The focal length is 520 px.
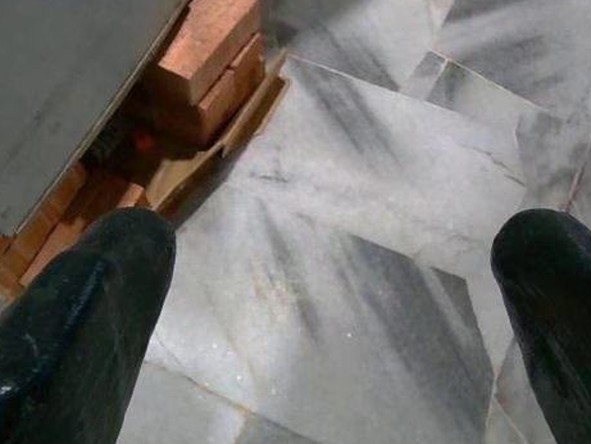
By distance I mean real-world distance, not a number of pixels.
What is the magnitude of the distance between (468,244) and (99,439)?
0.824 m

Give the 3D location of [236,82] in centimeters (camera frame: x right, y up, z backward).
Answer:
(-9.6, 22.6, -83.7)

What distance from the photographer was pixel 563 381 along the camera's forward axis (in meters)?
0.081

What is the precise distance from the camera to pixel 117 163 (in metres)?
0.859

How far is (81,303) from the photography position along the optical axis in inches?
2.62

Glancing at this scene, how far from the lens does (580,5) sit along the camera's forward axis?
1082 millimetres

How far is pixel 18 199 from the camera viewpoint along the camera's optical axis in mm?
554

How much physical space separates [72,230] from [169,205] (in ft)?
0.479

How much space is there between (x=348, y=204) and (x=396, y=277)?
0.143 metres

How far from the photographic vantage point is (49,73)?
527 mm

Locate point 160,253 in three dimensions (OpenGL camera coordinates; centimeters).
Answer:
(-2.5, -0.6, -9.5)

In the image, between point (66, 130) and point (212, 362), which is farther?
point (212, 362)

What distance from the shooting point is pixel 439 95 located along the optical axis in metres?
0.963

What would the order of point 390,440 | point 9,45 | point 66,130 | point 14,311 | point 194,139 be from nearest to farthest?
point 14,311 → point 9,45 → point 66,130 → point 390,440 → point 194,139

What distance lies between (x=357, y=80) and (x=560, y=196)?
1.349ft

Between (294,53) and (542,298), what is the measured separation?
0.971 metres

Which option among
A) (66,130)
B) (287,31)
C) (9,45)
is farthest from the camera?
(287,31)

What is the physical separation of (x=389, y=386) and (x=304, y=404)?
0.400 feet

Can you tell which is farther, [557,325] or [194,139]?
[194,139]

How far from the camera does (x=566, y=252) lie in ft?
0.279

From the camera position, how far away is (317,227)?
839 millimetres

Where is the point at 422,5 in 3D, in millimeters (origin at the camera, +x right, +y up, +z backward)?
(263, 448, -1064)
